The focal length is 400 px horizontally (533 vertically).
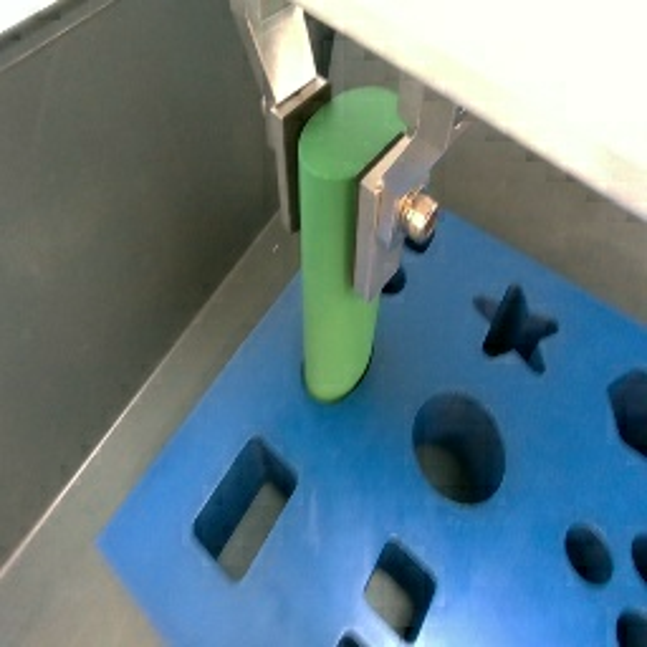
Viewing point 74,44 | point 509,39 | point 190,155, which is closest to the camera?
point 509,39

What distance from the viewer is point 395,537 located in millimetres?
166

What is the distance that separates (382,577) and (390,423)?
2.44 inches

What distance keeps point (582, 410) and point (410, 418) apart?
0.084 metres

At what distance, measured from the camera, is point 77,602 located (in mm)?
199

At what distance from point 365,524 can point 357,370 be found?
5.1 cm

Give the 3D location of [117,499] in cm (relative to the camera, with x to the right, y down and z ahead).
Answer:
(-11.3, 7.5, 22.2)

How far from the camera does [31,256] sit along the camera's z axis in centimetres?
19.1

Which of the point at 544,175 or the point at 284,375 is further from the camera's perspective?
the point at 544,175

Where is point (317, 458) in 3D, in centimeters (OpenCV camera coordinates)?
(0.0, 4.7, 18.1)

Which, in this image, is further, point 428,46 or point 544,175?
point 544,175

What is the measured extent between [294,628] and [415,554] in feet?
0.175

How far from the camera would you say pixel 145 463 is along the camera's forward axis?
23.2 cm

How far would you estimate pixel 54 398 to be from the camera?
21.2cm

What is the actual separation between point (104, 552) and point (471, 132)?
293 mm

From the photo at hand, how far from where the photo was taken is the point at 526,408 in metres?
0.191

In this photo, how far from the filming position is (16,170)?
0.590 ft

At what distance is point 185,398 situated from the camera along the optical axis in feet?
0.823

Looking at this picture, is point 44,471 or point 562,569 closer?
point 562,569

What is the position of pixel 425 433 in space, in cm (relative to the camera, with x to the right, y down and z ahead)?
(6.1, 4.6, 22.1)

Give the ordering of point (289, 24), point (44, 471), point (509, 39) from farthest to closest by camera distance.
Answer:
point (44, 471) > point (289, 24) > point (509, 39)

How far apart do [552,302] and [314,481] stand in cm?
15.4

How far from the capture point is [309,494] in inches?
6.85
